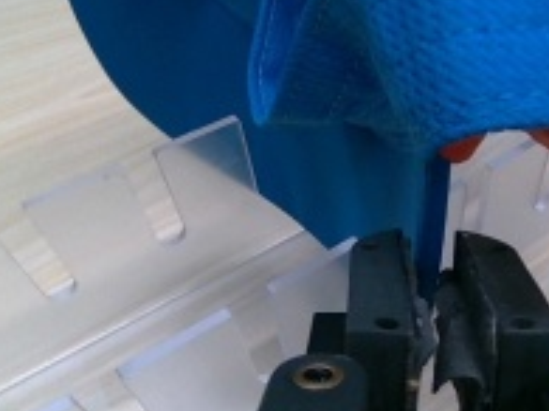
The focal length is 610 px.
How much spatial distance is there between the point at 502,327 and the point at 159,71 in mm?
154

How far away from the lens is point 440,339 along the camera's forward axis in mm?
90

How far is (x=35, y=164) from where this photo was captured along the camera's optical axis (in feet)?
1.000

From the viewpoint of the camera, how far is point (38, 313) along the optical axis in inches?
8.17

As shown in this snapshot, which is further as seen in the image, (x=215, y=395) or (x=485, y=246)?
(x=215, y=395)

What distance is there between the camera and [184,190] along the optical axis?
0.209 metres

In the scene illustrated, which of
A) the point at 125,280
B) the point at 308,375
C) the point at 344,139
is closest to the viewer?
the point at 308,375

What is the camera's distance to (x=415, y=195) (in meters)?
0.119

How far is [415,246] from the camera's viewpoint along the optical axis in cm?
11.5

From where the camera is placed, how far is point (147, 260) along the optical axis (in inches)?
8.60

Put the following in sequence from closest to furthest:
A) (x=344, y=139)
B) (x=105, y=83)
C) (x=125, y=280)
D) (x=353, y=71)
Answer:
(x=353, y=71) → (x=344, y=139) → (x=125, y=280) → (x=105, y=83)

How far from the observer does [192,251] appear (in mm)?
227

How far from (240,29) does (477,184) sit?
0.282ft

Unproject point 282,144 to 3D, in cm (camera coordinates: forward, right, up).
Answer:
(19.6, 0.3, 1.9)

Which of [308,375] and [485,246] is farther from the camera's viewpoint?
[485,246]

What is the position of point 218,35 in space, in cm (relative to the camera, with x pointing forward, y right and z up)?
(18.8, -1.5, 4.9)

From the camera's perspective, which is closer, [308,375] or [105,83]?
[308,375]

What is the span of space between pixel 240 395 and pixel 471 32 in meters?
0.126

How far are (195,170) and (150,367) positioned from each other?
78 mm

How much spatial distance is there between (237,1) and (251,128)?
44 millimetres

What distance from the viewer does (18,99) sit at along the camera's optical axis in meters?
0.343

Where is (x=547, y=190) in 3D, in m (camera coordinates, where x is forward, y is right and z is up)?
(0.218, 0.102, 0.006)

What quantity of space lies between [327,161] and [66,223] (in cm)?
8.0
